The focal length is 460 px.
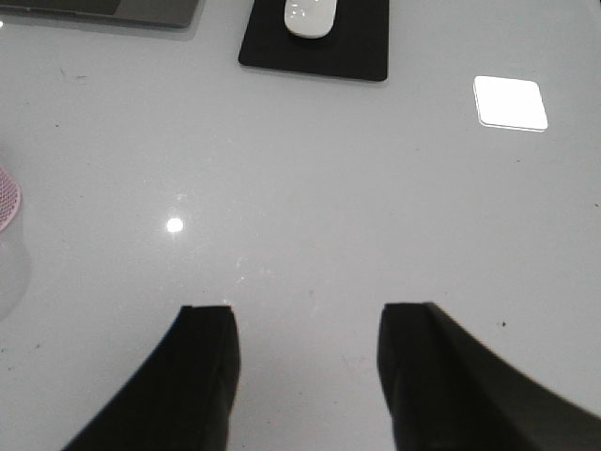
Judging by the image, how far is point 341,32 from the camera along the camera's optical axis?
1.772 feet

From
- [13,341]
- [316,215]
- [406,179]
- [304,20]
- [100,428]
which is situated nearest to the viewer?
[100,428]

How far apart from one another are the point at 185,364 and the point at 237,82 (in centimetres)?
43.6

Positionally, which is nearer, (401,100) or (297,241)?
(297,241)

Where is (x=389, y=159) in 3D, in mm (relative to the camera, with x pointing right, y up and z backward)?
(88, 53, -443)

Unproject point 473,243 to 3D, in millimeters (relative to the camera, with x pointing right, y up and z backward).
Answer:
(150, -25, -397)

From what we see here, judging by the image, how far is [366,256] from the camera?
1.262ft

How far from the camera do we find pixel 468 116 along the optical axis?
481 mm

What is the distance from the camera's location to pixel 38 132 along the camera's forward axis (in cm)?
43.8

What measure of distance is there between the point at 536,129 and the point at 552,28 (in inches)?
7.21

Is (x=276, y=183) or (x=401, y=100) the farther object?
(x=401, y=100)

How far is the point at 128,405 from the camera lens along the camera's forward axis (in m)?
0.079

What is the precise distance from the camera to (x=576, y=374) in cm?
34.2

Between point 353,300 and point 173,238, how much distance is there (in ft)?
0.513

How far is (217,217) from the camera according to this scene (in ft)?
1.305

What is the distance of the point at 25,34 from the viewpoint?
0.511 meters

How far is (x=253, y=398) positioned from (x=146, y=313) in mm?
103

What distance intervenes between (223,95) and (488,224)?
28.5 cm

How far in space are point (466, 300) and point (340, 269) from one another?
0.102 metres

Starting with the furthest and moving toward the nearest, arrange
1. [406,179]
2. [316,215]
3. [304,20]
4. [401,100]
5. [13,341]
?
1. [304,20]
2. [401,100]
3. [406,179]
4. [316,215]
5. [13,341]

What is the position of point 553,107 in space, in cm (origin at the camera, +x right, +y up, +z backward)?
(27.1, 11.3, -49.4)

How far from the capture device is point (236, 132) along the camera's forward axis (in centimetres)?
45.2
